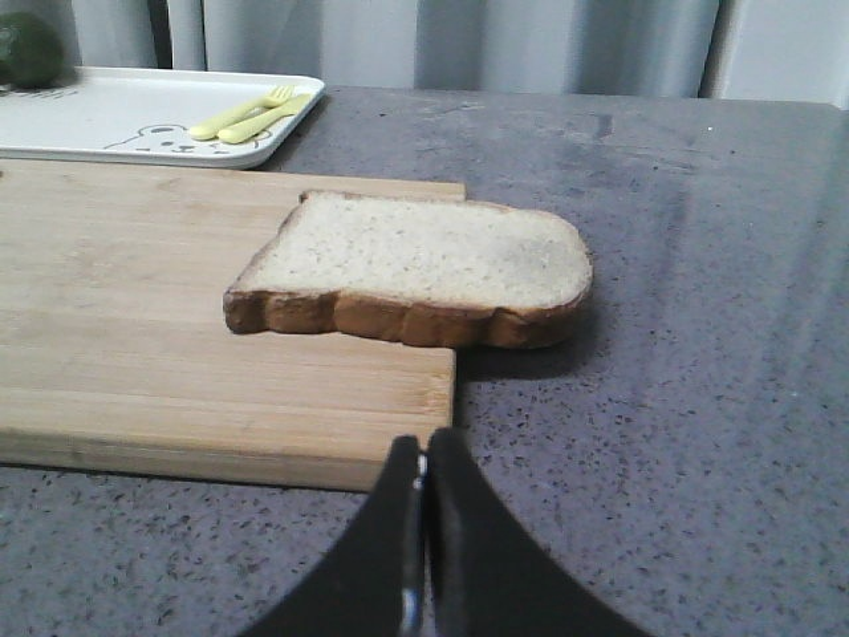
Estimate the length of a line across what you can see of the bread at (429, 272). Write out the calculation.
Physical size ~ 13.6 cm
Endpoints: (251, 260), (590, 283)
Size in pixels = sqrt((590 - 251)**2 + (283 - 260)**2) = 340 px
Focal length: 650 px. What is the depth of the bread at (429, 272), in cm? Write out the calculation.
Distance from the camera = focal length * physical size / size in pixels = 650 * 13.6 / 340 = 26.0 cm
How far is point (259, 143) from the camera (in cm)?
50.3
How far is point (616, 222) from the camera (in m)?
0.40
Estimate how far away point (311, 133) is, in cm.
54.6
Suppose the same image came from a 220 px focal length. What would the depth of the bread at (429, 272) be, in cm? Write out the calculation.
Distance from the camera = focal length * physical size / size in pixels = 220 * 13.6 / 340 = 8.8 cm
